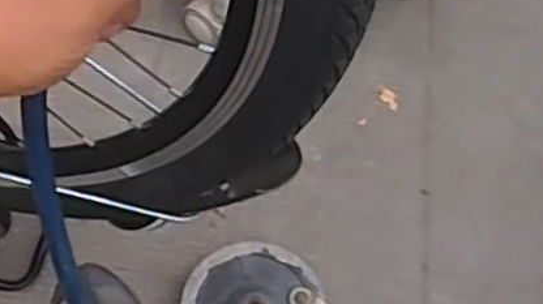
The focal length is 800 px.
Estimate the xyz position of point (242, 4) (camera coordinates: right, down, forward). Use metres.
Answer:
(-0.013, -0.064, 0.350)

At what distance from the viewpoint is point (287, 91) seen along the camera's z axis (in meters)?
0.38

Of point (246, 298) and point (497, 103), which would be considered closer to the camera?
point (246, 298)

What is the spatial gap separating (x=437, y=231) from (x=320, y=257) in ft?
0.40

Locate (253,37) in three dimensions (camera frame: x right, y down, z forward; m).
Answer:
(-0.008, -0.051, 0.361)

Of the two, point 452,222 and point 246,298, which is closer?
point 246,298

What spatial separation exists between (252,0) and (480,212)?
0.51 metres

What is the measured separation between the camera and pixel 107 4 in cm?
30.5

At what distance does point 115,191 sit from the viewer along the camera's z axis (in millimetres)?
531

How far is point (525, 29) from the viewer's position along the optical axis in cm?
89.7

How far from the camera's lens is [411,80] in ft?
2.81

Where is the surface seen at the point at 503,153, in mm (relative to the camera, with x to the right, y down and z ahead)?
(236, 2, 818)

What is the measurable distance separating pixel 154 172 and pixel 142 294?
10.38 inches

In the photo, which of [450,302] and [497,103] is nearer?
[450,302]

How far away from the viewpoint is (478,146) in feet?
2.69

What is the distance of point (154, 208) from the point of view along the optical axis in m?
0.54

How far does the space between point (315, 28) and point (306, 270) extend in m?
0.41

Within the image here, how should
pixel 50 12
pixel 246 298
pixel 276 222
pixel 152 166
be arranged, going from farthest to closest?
1. pixel 276 222
2. pixel 246 298
3. pixel 152 166
4. pixel 50 12

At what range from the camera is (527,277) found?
0.76 m

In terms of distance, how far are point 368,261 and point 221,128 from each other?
0.36 m

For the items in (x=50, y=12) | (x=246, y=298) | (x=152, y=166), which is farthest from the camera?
(x=246, y=298)

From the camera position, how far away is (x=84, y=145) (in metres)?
0.52

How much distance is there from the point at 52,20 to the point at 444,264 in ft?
1.81
